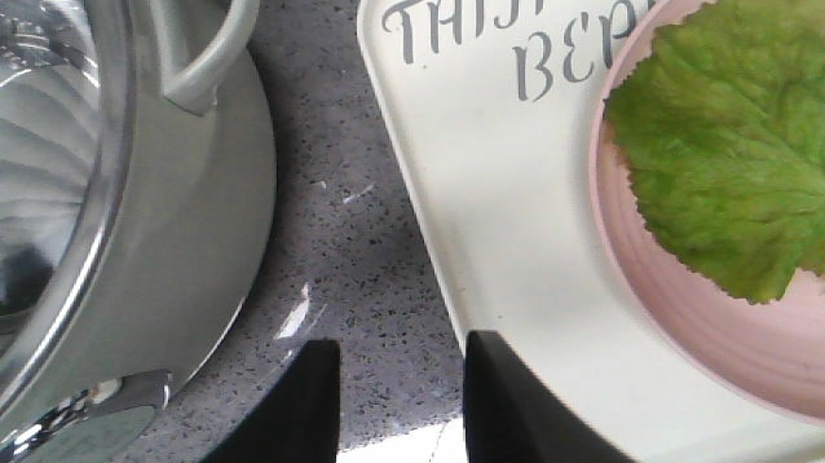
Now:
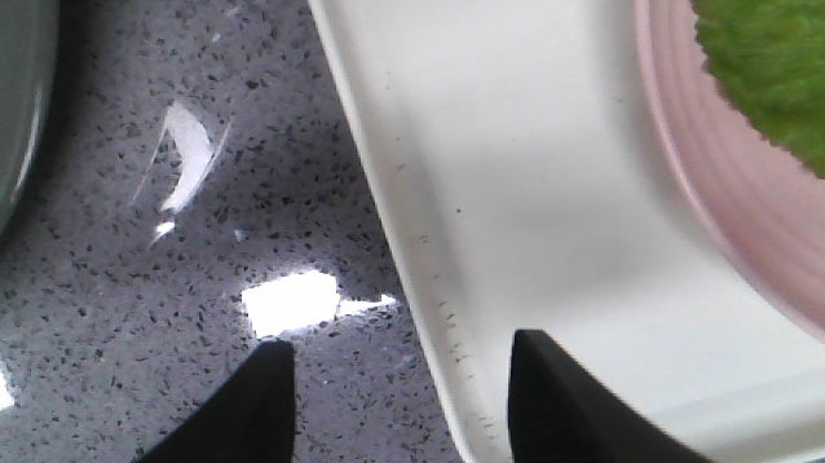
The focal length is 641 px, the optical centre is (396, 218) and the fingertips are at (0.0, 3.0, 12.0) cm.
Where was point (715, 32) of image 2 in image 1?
[648, 206]
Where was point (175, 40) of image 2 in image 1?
[329, 218]
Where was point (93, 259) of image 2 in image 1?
[269, 352]
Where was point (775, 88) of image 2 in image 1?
[690, 238]
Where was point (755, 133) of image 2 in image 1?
[682, 265]
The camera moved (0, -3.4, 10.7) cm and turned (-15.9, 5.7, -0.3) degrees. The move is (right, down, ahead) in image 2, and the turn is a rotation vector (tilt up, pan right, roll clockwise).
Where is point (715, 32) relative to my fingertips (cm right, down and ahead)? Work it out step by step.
In image 1: (648, 206)
Lens distortion: small
Corrected for the turn = (648, 206) rotated by (15.9, -5.7, 0.3) degrees = (586, 27)
Shift in x = 586 - 715 = -129 px
Pixels from centre = 586 - 396 = 190 px
Depth = (focal length * move right - pixels from centre * move ahead) / shift = (641 * 0 - 190 * 10.7) / (-129) = (0 - 2033) / (-129) = -2033 / (-129) = 15.8 cm
Right of the camera = (x - centre x) * depth / focal length = (715 - 396) * 15.8 / 641 = 7.9 cm
Down from the camera = (y - centre y) * depth / focal length = (32 - 218) * 15.8 / 641 = -4.6 cm
Offset = (right, down, depth) - fingertips = (7.9, -4.6, 15.8) - (0.0, 3.0, 12.0) = (7.9, -7.6, 3.8) cm
If I closed now, would that point be between the fingertips? no
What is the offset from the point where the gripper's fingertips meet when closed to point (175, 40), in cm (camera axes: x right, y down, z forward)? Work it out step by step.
In image 1: (329, 218)
Lens distortion: small
Corrected for the turn = (329, 218) rotated by (15.9, -5.7, 0.3) degrees = (260, 33)
Shift in x = 260 - 175 = 85 px
Pixels from centre = 260 - 396 = -136 px
Depth = (focal length * move right - pixels from centre * move ahead) / shift = (641 * 0 - (-136) * 10.7) / 85 = (0 - (-1455.2)) / 85 = 1455.2 / 85 = 17.1 cm
Right of the camera = (x - centre x) * depth / focal length = (175 - 396) * 17.1 / 641 = -5.9 cm
Down from the camera = (y - centre y) * depth / focal length = (40 - 218) * 17.1 / 641 = -4.7 cm
Offset = (right, down, depth) - fingertips = (-5.9, -4.7, 17.1) - (0.0, 3.0, 12.0) = (-5.9, -7.7, 5.1) cm
If I closed now, would that point be between the fingertips? no
